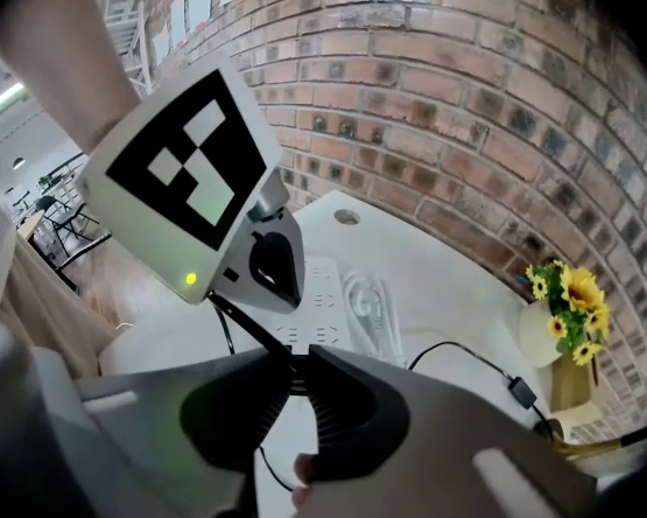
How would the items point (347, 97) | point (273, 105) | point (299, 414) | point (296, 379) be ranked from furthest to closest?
point (273, 105) → point (347, 97) → point (299, 414) → point (296, 379)

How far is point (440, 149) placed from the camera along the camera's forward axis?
27.3 centimetres

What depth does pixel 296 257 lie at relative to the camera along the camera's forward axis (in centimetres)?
16.8

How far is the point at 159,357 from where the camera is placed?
14.7 centimetres

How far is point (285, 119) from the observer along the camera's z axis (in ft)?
1.343

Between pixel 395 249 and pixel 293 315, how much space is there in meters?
0.239

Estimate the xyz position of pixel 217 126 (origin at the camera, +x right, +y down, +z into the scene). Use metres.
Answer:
(-0.046, -0.061, 0.060)

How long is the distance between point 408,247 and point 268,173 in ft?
1.039

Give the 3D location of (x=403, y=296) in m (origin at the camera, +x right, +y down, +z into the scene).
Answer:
(0.125, 0.058, 0.262)

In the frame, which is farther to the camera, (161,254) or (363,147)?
(363,147)

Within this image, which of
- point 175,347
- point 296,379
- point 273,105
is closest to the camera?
point 296,379

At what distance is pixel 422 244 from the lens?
354 millimetres

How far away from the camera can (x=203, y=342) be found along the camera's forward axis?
175 millimetres

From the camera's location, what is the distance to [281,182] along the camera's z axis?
0.372 feet

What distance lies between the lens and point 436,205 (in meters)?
0.340

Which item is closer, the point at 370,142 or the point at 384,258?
the point at 384,258

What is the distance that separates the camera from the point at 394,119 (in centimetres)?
28.5

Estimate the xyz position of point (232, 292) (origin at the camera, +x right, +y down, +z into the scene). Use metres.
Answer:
(-0.070, 0.026, 0.124)

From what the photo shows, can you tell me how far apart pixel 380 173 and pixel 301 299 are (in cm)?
33.9

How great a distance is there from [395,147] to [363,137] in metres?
0.076

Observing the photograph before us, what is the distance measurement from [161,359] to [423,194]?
1.729ft

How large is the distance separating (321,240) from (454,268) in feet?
0.899
